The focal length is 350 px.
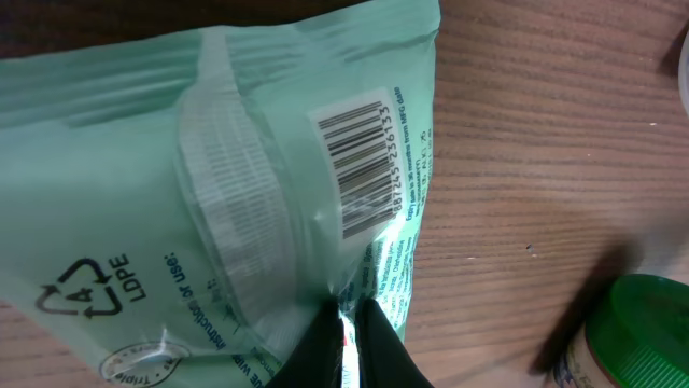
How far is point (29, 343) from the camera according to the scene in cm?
8.3

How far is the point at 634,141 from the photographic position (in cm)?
11.8

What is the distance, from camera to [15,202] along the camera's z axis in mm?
61

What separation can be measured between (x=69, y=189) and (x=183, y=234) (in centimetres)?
2.1

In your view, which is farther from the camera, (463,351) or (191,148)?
(463,351)

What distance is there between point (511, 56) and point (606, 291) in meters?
0.14

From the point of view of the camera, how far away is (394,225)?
8.9 cm

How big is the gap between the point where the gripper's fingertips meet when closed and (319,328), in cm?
2.2

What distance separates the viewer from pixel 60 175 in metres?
0.06

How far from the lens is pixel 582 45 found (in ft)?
0.29

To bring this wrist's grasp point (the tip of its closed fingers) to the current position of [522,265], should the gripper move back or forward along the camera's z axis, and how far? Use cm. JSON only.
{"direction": "forward", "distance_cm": 4.0}

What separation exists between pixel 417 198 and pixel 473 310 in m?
0.08

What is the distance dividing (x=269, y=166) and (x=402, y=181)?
3.1 centimetres

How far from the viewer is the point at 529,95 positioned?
93mm

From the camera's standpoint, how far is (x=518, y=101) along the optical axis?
3.66 inches

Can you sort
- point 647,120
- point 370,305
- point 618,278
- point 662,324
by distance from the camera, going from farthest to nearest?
1. point 618,278
2. point 662,324
3. point 647,120
4. point 370,305

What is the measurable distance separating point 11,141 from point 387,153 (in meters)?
0.07

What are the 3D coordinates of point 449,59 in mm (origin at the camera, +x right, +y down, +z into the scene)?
(23, -31, 80)

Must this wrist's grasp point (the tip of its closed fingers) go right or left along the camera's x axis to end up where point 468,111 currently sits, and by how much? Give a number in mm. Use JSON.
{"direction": "right", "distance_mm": 32}

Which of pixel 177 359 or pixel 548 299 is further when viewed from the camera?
pixel 548 299

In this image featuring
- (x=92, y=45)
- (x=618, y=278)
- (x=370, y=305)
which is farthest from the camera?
(x=618, y=278)

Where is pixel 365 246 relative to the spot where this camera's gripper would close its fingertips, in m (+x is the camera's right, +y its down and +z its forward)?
(0.005, -0.021, -0.007)

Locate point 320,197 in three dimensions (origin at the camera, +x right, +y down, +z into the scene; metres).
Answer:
(-0.006, 0.001, 0.078)

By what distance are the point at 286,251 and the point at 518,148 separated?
2.85 inches

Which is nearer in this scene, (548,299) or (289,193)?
(289,193)

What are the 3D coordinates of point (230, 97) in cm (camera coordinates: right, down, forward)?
(-2.2, -1.9, 6.7)

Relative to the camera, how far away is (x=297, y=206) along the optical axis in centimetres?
7.7
